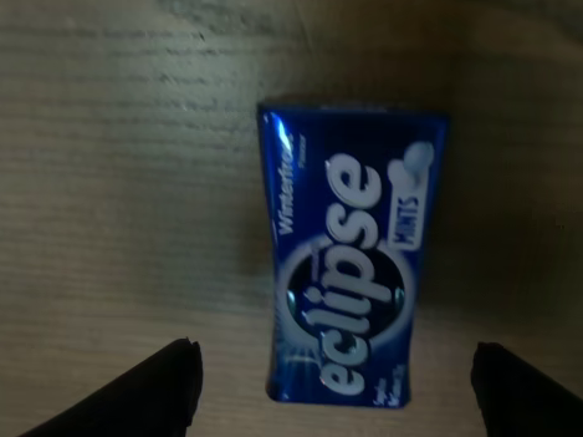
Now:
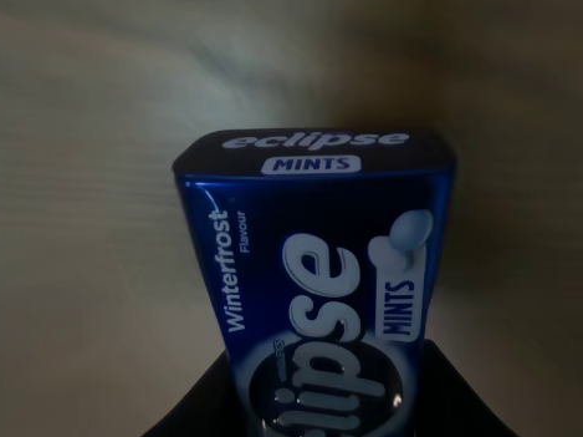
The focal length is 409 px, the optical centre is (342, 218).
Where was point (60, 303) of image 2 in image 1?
[11, 291]
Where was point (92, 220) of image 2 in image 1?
[41, 196]
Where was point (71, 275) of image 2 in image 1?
[21, 260]
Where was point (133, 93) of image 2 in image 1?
[81, 37]
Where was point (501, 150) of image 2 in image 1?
[539, 114]
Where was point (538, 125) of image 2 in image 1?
out of view
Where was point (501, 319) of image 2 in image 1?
[525, 314]
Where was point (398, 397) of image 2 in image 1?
on the gripper
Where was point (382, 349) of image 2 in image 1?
moved
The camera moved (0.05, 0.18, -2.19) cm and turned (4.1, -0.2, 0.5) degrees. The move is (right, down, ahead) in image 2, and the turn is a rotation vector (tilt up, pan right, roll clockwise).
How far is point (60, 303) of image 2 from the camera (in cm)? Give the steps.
Match in image 1: (11, 291)
Lens distortion: small
Corrected for the turn = (11, 291) rotated by (-4.1, 0.2, -0.5) degrees = (9, 324)
Shift in x = 9 - 60 = -51 px
Pixels from centre = 9 - 342 = -333 px
Depth = (focal length · move right - pixels from centre · move ahead) / shift = (409 · 0.05 - (-333) · (-2.19)) / (-51) = (20.45 - 729.27) / (-51) = -708.82 / (-51) = 13.9 cm
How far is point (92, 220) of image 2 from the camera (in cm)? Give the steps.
Match in image 1: (41, 196)
Lens distortion: small
Corrected for the turn = (41, 196) rotated by (-4.1, 0.2, -0.5) degrees = (43, 228)
Shift in x = 43 - 92 = -49 px
Pixels from centre = 43 - 342 = -299 px
Depth = (focal length · move right - pixels from centre · move ahead) / shift = (409 · 0.05 - (-299) · (-2.19)) / (-49) = (20.45 - 654.81) / (-49) = -634.36 / (-49) = 12.9 cm
